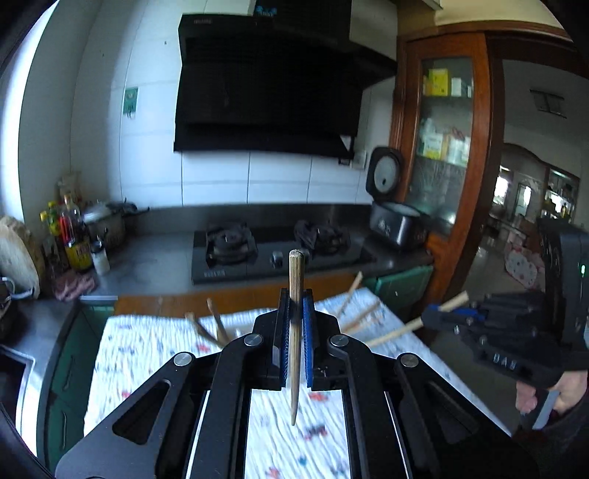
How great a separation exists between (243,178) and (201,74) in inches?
21.57

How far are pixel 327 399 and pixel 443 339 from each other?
152.6 centimetres

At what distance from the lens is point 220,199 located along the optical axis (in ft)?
3.49

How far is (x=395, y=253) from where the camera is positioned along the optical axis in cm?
103.7

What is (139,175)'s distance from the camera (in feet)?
2.80

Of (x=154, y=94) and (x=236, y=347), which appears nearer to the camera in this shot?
(x=236, y=347)

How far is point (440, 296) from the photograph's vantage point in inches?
40.12

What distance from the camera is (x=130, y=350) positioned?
36.5 cm

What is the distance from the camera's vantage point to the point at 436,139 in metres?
1.01

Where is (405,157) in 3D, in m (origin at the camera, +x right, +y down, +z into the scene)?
(0.651, -0.483, 1.198)

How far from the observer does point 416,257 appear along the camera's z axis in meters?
1.02

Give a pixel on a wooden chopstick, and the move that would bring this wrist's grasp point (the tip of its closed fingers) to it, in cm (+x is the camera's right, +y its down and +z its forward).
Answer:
(295, 294), offset (-0.1, -0.6, -1.9)

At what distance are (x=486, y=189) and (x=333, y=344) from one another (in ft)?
3.92

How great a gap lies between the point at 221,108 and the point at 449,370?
3.870 ft

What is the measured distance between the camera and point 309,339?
0.08m

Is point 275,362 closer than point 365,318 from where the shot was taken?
Yes

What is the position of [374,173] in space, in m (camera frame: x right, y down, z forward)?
(0.410, -0.339, 1.116)

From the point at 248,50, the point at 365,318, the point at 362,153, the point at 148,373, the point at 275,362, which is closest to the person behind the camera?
the point at 275,362
